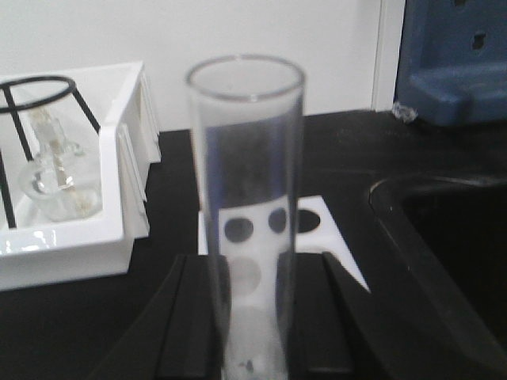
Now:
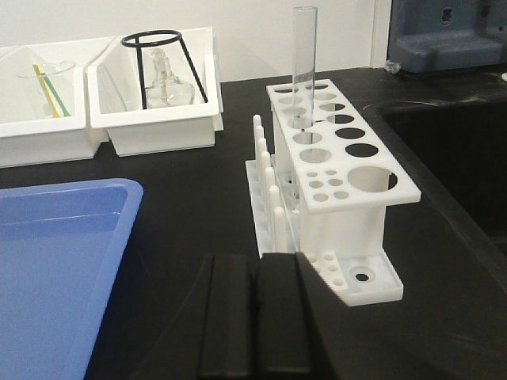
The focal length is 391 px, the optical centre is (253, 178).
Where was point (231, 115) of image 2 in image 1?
[170, 196]
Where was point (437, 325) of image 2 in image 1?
out of view
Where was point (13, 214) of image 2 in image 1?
out of view
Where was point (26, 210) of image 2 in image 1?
out of view
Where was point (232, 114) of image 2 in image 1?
[172, 194]
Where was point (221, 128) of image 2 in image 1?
[144, 234]
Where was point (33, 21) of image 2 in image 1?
out of view
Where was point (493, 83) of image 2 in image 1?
out of view
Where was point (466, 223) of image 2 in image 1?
out of view
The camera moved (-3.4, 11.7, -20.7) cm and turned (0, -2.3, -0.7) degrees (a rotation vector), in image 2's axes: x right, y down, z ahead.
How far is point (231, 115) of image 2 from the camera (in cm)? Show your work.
In image 1: (170, 196)
Lens distortion: small
Without the rotation = (170, 196) rotated by (0, 2.3, 0.7) degrees = (186, 195)
Disparity in y = 195 - 115 = 80 px
Pixels from centre = 195 - 178 = 17 px
Depth = (focal length × move down - pixels from centre × move ahead) / disparity = (391 × 11.7 - 17 × (-20.7)) / 80 = (4574.7 - (-351.9)) / 80 = 4926.6 / 80 = 61.6 cm
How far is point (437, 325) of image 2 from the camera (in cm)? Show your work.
In image 1: out of view, so can't triangulate
Estimated depth ≈ 26.9 cm
